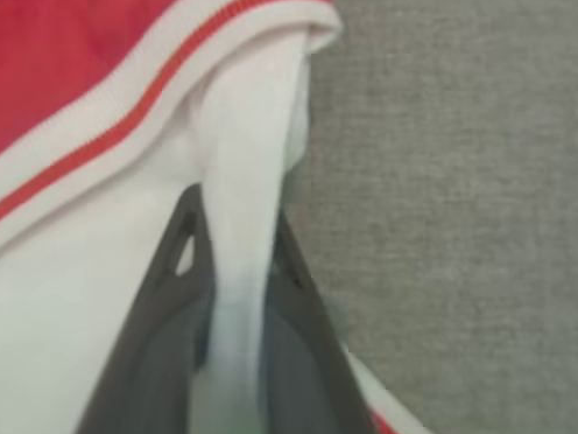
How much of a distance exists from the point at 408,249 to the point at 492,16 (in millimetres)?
56

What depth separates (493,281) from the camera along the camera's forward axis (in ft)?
0.39

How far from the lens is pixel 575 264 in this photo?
12.0cm

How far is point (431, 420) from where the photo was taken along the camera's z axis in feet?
0.38

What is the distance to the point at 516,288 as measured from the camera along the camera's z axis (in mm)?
119

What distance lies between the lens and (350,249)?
118mm

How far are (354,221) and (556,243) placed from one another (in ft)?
0.13

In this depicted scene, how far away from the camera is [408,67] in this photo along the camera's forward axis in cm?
12.6

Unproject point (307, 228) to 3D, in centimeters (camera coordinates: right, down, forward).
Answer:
(0.3, 0.2, 11.8)

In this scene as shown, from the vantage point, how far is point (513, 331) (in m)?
0.12

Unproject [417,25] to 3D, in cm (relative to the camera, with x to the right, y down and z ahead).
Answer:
(2.8, -4.3, 12.8)

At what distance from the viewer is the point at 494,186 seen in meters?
0.12

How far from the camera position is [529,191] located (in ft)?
0.40

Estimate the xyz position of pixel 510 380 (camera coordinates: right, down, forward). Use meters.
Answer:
(0.042, 0.031, 0.116)

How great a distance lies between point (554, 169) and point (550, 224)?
12 millimetres
